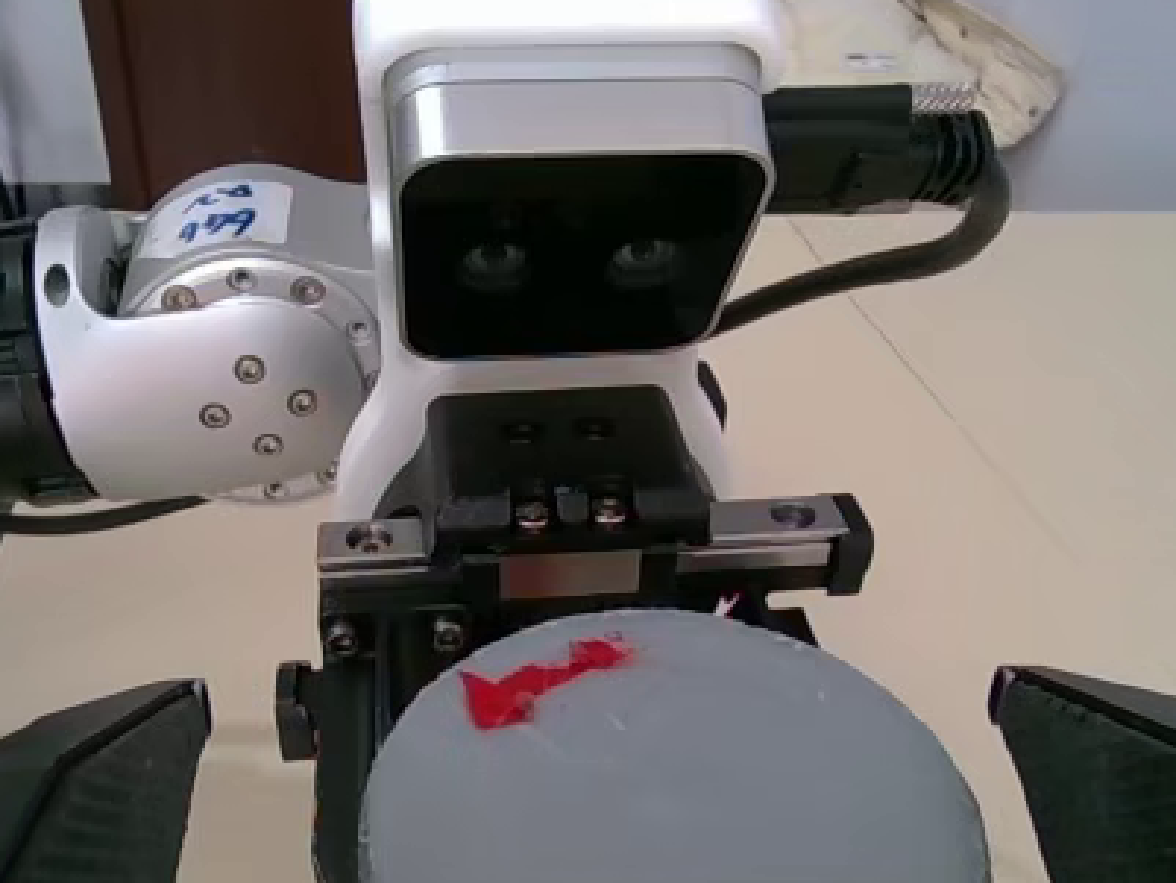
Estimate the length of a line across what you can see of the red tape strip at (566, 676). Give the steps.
True span ≈ 1.6 cm
Opposite edges: (466, 705), (630, 658)
Span in the image = √((630 − 466)² + (705 − 658)²) = 171 px
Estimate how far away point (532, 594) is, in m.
0.158
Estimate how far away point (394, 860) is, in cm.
8.7
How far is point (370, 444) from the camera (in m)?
0.182
